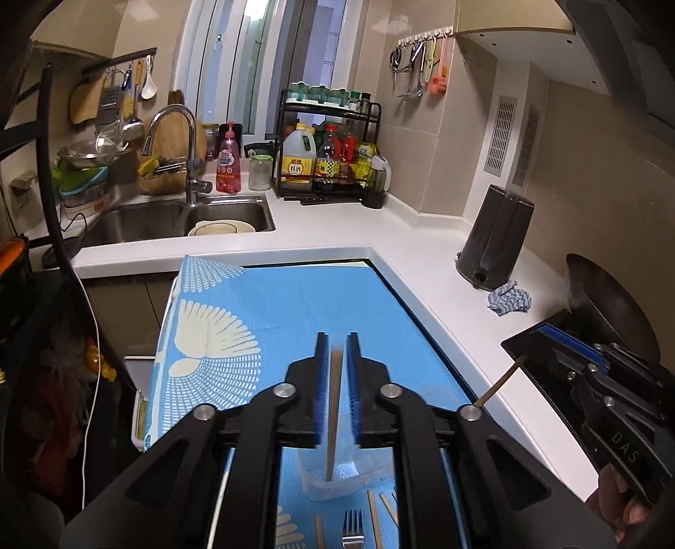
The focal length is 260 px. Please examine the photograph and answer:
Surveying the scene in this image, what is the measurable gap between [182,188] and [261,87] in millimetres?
547

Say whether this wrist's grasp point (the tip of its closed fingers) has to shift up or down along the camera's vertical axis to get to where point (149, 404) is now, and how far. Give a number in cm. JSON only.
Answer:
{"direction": "down", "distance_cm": 14.4}

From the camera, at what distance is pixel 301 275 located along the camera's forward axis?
1.925 feet

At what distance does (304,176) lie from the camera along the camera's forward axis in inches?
35.52

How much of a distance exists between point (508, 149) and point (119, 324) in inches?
51.35

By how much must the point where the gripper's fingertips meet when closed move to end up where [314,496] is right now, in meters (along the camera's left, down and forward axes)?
(0.027, 0.223, 0.089)

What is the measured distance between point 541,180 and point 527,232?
0.20 meters

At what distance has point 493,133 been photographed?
2.225 feet

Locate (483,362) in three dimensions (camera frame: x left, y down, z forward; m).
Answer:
(-0.245, 0.148, 0.372)

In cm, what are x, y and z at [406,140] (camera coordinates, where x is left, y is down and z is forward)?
(-24.5, -47.8, 81.5)

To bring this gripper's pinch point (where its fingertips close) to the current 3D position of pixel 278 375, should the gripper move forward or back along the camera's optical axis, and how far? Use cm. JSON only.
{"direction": "forward", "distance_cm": 23.6}

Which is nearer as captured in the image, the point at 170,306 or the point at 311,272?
the point at 170,306

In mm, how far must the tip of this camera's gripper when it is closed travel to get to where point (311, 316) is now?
363

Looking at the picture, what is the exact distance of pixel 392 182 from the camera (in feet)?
3.05

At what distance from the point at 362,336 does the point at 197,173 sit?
0.83 m

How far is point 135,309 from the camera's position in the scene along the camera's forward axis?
53.1cm

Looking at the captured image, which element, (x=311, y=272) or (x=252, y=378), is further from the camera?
(x=311, y=272)

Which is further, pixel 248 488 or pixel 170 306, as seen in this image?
pixel 170 306

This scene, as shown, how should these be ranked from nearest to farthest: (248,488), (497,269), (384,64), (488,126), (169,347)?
(248,488)
(169,347)
(497,269)
(488,126)
(384,64)

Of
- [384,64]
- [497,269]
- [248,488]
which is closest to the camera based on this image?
[248,488]

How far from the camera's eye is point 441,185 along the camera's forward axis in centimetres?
77.9

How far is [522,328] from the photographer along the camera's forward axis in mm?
462

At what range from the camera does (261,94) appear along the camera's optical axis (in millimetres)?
890

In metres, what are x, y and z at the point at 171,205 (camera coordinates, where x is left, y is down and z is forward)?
(0.613, -0.254, 0.787)

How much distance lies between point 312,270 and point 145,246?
434 millimetres

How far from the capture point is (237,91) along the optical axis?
0.86 m

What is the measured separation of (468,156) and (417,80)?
324 millimetres
